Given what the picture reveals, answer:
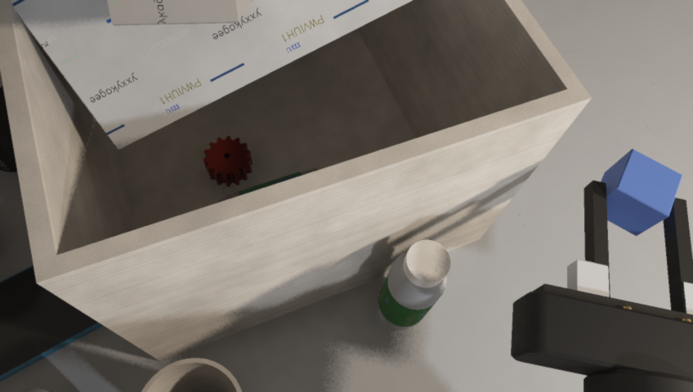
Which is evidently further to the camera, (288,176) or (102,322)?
(288,176)

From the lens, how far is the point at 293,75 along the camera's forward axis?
1.853ft

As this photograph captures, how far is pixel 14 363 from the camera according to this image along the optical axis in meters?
0.42

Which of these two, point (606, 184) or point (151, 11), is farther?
point (606, 184)

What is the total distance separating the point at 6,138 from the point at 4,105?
0.119ft

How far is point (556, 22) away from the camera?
0.63 metres

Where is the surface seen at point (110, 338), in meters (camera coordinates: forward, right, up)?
(0.438, -0.195, -0.118)

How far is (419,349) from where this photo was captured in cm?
45.0

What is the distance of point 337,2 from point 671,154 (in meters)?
0.42

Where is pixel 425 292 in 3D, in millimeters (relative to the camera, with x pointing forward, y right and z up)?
(369, 55, -67)

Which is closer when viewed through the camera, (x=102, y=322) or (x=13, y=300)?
(x=102, y=322)

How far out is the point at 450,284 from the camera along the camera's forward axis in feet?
1.56

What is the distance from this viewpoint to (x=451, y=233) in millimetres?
439

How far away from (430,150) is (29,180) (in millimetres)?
199

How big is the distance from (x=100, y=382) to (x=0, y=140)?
22.0 centimetres

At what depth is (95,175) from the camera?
0.38 meters

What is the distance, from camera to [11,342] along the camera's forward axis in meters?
0.42

